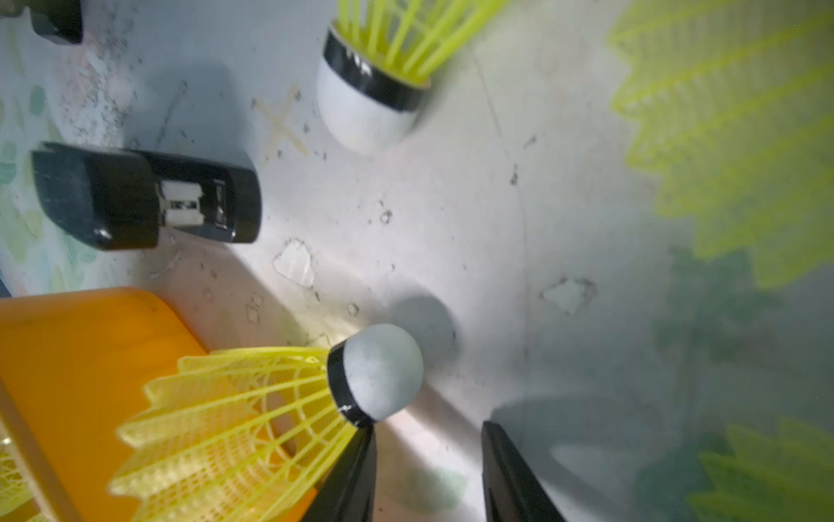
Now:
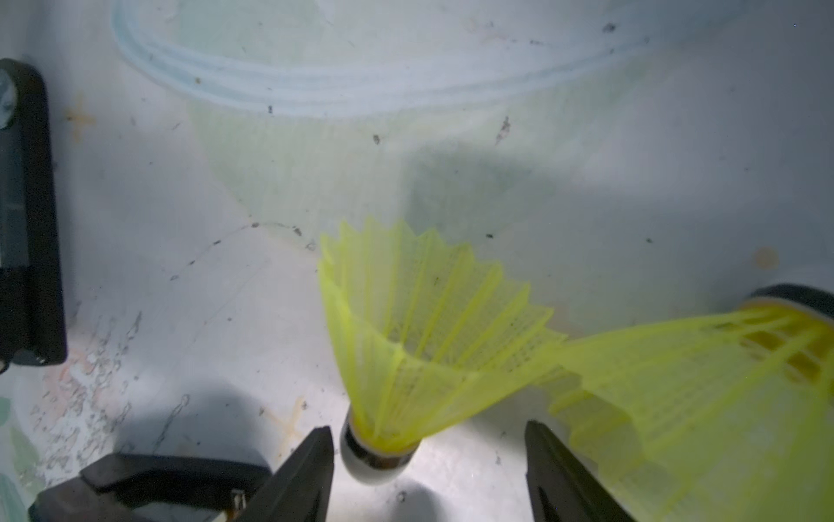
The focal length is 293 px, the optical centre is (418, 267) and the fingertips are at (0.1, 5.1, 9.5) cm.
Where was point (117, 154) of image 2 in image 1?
out of view
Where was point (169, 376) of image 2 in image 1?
[169, 58]
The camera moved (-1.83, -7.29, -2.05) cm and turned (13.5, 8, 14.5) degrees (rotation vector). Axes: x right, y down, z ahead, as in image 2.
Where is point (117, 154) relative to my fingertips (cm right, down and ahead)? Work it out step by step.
In image 1: out of view, so can't triangulate
Estimated depth: about 14.8 cm
Right of the camera: about -15.3 cm
Down from the camera: about -5.4 cm
Offset = (right, down, depth) - fingertips = (-15.3, -5.4, 14.8) - (0.1, 5.1, 9.5) = (-15.4, -10.5, 5.3) cm
Would closing now pinch that exact spot? no
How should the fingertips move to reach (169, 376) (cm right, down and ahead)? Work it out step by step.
In image 1: (169, 58)
Lens distortion: small, but non-square pixels can throw off triangulation
Estimated depth: about 14.4 cm
Right of the camera: about -12.3 cm
Down from the camera: about 5.0 cm
Offset = (right, down, depth) - fingertips = (-12.3, 5.0, 14.4) - (0.1, 5.1, 9.5) = (-12.4, -0.1, 4.9) cm
Would closing now pinch that exact spot? no
